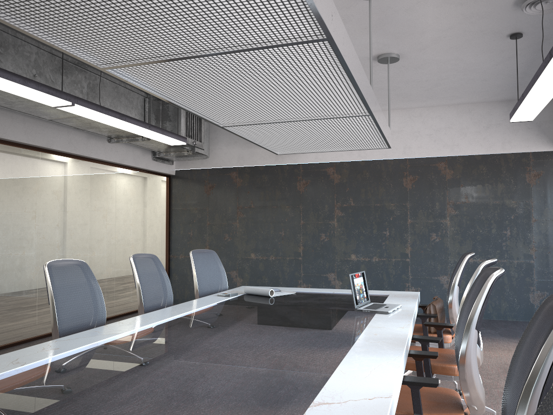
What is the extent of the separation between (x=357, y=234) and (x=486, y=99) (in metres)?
2.88

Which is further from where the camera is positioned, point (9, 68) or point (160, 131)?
point (160, 131)

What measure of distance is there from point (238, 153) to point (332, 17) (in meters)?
6.48

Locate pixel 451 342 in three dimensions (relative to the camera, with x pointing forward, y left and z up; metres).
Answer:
(4.22, -1.54, -1.19)

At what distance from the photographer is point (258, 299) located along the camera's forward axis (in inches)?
169

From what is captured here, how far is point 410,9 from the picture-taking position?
432cm

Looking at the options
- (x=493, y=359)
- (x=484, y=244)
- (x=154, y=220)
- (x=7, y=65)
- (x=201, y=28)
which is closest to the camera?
(x=201, y=28)

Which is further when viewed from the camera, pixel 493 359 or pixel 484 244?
pixel 484 244

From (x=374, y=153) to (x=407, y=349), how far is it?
18.5 ft

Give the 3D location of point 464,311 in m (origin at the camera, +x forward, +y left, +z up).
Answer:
(2.55, -1.00, -0.55)

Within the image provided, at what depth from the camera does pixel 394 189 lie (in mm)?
7846

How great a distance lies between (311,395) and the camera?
70.0 inches

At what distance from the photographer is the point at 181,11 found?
2.08 meters

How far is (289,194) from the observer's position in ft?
27.6

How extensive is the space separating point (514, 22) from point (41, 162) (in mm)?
5692

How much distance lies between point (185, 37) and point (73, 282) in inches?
75.3

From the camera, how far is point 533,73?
6.11 meters

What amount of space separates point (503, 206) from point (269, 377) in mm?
6410

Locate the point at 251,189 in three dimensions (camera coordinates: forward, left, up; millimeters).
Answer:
(8630, 443, 326)

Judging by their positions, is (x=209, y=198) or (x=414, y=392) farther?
(x=209, y=198)

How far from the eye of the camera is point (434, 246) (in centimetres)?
761

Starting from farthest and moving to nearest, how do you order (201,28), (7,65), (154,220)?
(154,220)
(7,65)
(201,28)

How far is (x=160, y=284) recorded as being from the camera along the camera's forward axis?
428 cm
